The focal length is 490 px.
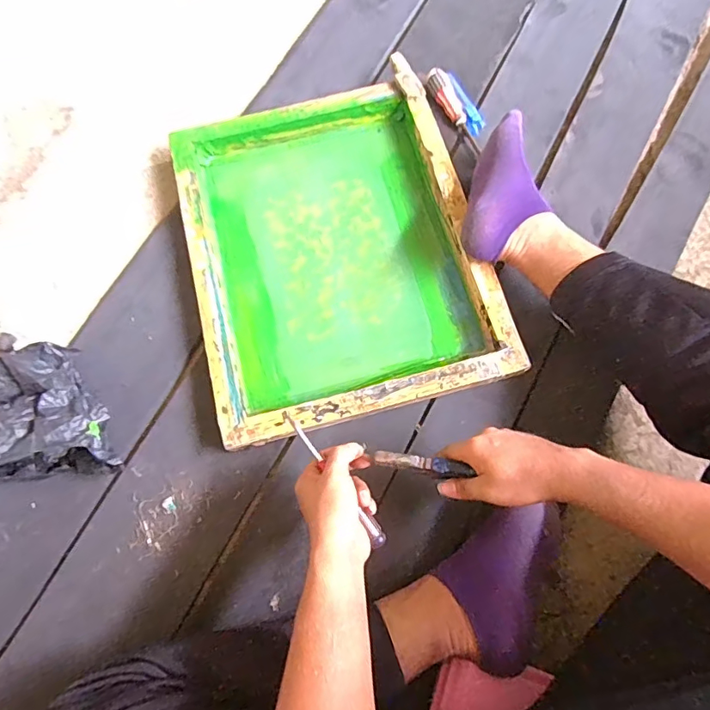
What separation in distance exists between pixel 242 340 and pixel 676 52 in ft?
2.85

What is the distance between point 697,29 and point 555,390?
2.286ft

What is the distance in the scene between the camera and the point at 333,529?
468mm

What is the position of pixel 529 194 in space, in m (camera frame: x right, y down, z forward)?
(0.236, -0.217, 0.660)

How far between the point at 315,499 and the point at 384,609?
0.532ft

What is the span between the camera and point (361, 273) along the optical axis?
73.1 centimetres

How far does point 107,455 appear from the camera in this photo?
0.58 metres

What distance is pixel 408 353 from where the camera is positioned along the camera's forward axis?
2.253 ft

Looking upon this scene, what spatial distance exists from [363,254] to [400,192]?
12.0 centimetres

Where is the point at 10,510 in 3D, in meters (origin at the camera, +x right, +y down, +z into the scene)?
(-0.446, 0.201, 0.630)

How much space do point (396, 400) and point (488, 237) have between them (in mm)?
246

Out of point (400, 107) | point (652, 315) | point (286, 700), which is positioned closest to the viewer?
point (286, 700)

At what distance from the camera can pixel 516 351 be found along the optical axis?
0.64 meters

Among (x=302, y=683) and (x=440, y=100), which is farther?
(x=440, y=100)

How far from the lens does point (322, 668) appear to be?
38.6cm

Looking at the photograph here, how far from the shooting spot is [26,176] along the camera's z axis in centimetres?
81.2

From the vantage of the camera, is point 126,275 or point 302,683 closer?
point 302,683

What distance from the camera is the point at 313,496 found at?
1.644 ft

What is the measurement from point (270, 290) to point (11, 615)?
520mm

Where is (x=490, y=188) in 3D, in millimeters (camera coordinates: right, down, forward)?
(183, -225, 657)

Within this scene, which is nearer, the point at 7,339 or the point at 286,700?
the point at 286,700

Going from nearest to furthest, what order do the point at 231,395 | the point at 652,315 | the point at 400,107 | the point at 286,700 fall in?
the point at 286,700
the point at 652,315
the point at 231,395
the point at 400,107

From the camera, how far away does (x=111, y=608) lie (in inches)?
23.21
